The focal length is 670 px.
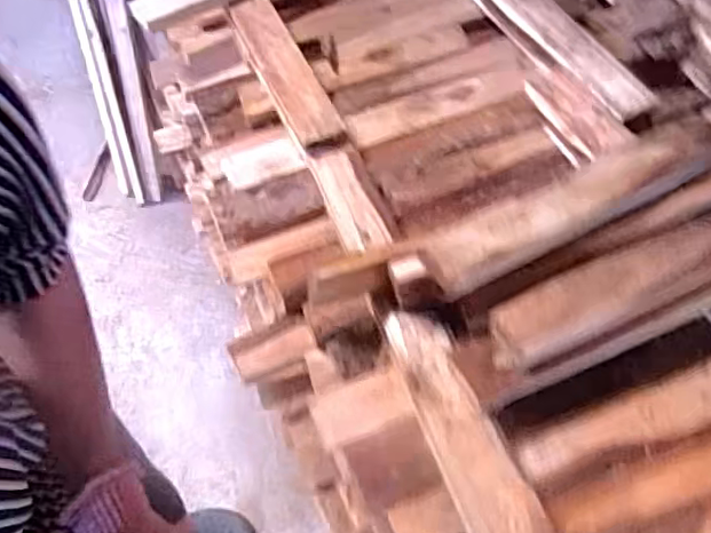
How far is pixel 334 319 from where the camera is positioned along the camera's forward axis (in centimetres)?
64.6

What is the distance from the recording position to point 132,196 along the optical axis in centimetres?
169.8

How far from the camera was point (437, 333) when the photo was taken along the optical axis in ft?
1.944

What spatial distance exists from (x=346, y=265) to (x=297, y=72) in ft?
1.045

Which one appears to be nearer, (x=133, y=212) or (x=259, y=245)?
(x=259, y=245)

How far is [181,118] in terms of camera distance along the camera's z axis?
3.374ft

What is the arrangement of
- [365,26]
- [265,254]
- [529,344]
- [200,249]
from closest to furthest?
[529,344] < [265,254] < [365,26] < [200,249]

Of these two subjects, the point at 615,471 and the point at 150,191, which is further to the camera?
the point at 150,191

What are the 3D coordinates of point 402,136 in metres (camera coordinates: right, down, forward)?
(0.054, -0.151, 0.784)

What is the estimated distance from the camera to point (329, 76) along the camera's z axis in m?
0.849

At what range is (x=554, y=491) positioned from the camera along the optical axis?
1.800 ft

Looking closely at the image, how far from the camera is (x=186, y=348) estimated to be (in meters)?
1.451

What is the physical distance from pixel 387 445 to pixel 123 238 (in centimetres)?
124.2

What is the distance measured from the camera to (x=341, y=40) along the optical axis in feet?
2.913

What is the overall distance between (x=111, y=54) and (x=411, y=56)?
2.932ft

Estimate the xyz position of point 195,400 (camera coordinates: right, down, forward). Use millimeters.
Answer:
(-344, 288, 1408)

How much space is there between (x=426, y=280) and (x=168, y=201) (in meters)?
1.202

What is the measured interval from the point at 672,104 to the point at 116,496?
0.783 meters

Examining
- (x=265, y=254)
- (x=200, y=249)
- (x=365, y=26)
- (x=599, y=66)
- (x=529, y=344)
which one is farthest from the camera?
(x=200, y=249)

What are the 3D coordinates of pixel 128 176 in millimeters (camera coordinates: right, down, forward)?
(-567, -224, 1664)

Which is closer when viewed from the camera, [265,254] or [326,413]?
[326,413]

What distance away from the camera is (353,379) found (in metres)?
0.623

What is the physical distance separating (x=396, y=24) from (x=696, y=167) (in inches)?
17.47
